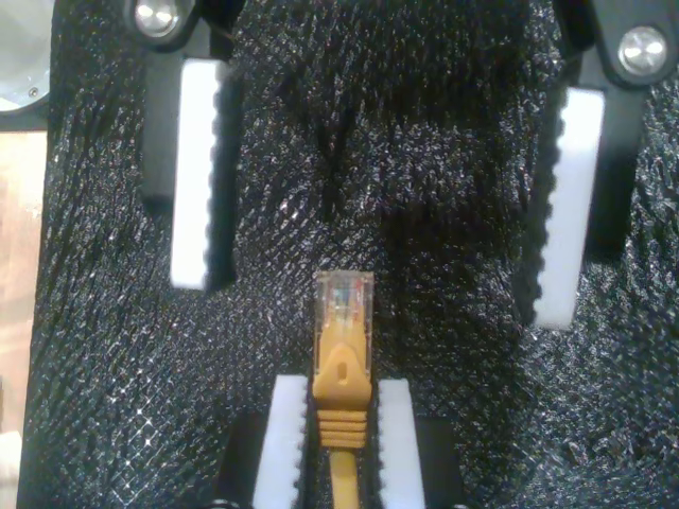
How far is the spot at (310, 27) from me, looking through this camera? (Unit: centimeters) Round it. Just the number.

42

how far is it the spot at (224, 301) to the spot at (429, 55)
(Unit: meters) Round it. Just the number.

0.20

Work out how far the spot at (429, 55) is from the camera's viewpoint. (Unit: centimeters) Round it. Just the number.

41

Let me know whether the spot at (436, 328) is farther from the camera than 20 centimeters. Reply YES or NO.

YES

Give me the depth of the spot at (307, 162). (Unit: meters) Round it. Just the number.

0.41

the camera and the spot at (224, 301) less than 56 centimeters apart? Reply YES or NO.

YES

